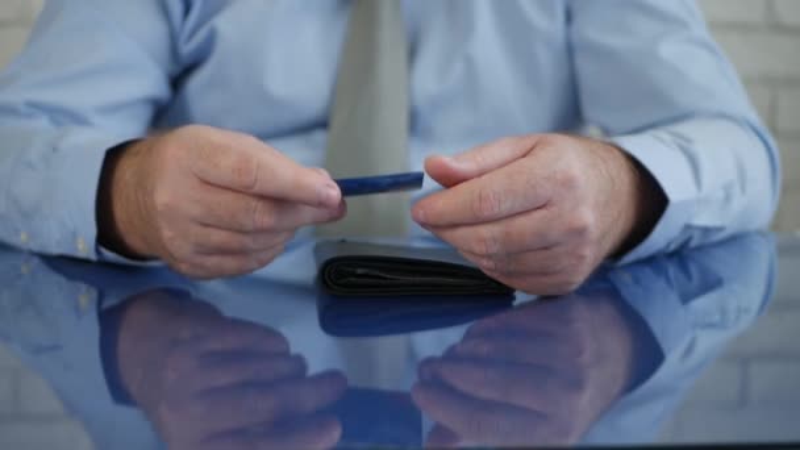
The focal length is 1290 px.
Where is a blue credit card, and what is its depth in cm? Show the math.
Pixel: (380, 183)
Opposite edges: (340, 187), (424, 176)
Apparent span = sqrt((424 - 340)**2 + (187 - 176)**2) = 85 px
True span ~ 4.3 cm
Depth = focal length * true span / apparent span = 1290 * 4.3 / 85 = 65.3 cm
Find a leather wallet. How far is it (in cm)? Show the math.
Pixel: (399, 271)
Opposite edges: (317, 263), (512, 290)
Apparent span = sqrt((512 - 317)**2 + (290 - 263)**2) = 197 px
True span ~ 10.7 cm
Depth = focal length * true span / apparent span = 1290 * 10.7 / 197 = 70.1 cm
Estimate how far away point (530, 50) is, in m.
1.050
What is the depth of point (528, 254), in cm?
68.7
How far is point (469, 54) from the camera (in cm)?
103.7
